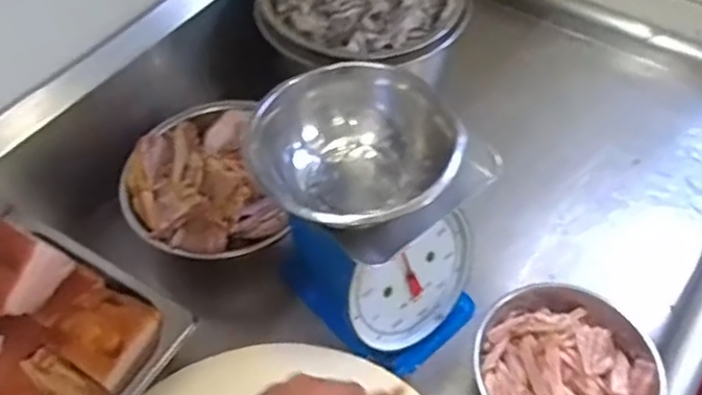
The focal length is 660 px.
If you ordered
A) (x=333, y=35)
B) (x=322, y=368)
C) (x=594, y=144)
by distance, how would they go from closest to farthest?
(x=322, y=368), (x=333, y=35), (x=594, y=144)

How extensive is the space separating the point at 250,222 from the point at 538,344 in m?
0.342

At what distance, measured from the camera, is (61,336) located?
62.5cm

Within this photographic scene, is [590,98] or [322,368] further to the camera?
[590,98]

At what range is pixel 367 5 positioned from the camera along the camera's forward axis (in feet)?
2.667

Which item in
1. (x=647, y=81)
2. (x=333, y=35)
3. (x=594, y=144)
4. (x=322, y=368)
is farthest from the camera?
(x=647, y=81)

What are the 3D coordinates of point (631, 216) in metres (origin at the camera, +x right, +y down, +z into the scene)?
(0.346, 0.023, 0.809)

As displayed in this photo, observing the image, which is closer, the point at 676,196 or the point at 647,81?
the point at 676,196

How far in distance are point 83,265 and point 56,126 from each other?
21.4 cm

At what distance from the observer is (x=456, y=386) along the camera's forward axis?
67.7 cm

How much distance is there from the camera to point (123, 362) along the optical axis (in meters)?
0.601

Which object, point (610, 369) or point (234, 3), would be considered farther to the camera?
point (234, 3)

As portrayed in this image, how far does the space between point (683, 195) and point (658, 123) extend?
0.428 ft

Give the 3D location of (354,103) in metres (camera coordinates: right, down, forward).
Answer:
(0.003, -0.078, 0.548)

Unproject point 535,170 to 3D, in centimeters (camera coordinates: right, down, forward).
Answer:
(23.6, -3.5, 83.9)

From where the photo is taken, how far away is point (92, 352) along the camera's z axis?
0.605 metres

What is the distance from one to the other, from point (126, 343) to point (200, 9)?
0.512 m

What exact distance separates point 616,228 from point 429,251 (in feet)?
0.916

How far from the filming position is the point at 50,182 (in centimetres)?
79.2

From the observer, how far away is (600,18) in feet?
3.294

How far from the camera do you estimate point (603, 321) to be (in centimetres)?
66.2

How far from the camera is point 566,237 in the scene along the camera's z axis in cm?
81.0

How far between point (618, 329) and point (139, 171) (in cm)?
54.9
